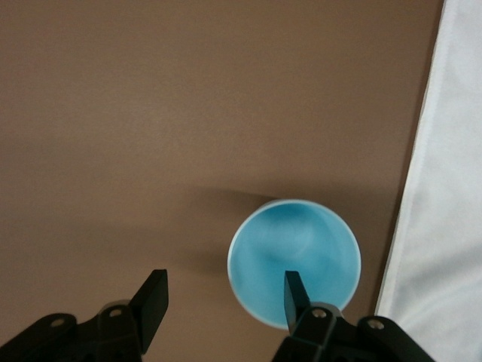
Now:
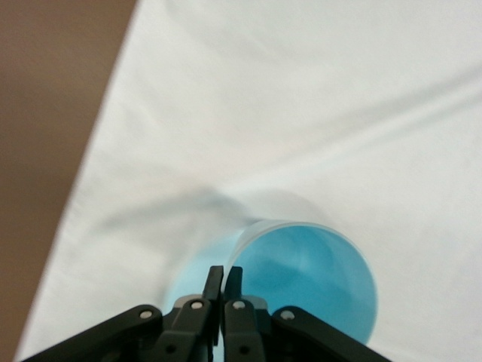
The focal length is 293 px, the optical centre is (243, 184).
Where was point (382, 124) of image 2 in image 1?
out of view
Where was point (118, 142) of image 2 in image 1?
[416, 216]
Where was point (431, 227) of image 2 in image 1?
out of view
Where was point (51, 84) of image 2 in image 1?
[344, 172]
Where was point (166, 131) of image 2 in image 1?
[463, 195]
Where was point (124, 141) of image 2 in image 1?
[422, 214]
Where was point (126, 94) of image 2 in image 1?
[418, 166]
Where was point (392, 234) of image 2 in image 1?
out of view
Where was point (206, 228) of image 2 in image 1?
out of view
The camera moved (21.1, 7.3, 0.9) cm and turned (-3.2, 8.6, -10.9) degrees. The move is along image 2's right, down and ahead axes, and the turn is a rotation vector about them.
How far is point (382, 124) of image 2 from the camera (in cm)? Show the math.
Same point in image 1: out of view, so can't triangulate
Estimated depth ≈ 27.6 cm
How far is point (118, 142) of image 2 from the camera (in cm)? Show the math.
Same point in image 1: (416, 216)
Lens distortion: small
Without the rotation = (416, 216) rotated by (3.2, -8.6, 10.9) degrees = (354, 224)
Parallax in x = 354 - 118 = 236 px
Pixels from centre = 354 - 243 = 111 px
Depth = (focal length · move right - pixels from centre · move ahead) / parallax = (293 · 21.1 - 111 · 0.9) / 236 = (6182.3 - 99.9) / 236 = 6082.4 / 236 = 25.8 cm
